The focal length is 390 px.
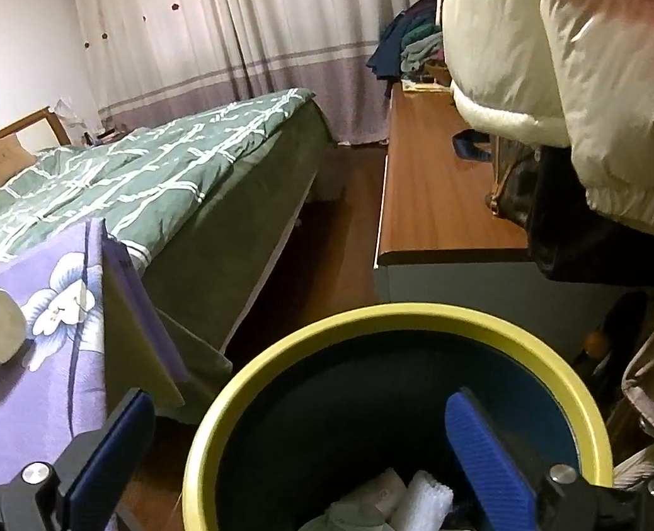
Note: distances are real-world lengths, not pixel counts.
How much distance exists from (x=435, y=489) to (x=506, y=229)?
1.341ft

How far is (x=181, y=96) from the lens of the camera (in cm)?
278.9

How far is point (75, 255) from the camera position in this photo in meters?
0.304

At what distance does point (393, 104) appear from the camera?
4.604ft

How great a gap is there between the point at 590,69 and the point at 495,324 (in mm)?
167

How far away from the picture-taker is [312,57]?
2506 millimetres

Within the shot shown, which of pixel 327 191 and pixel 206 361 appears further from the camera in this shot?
pixel 327 191

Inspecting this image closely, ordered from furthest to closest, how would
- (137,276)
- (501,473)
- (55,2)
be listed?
(55,2)
(137,276)
(501,473)

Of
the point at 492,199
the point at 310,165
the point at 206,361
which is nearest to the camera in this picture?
the point at 492,199

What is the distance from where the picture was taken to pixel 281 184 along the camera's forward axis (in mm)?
1394

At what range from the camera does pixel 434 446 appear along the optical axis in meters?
0.298

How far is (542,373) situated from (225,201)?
94.0cm

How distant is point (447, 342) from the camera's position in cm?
25.6

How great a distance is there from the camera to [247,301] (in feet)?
3.506

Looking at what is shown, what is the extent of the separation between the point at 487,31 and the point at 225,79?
2.920m

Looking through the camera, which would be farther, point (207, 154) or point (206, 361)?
point (207, 154)

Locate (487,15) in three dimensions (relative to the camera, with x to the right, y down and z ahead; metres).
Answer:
(0.115, -0.176, 0.213)

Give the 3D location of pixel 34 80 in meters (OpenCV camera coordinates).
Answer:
(-2.260, -1.528, 2.148)

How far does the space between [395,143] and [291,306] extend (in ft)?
2.419

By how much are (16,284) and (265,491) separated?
1.004 feet

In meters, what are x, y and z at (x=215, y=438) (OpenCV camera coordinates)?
(-0.063, 0.099, 0.200)

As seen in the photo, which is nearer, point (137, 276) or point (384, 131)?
point (137, 276)

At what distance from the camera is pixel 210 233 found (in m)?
0.937
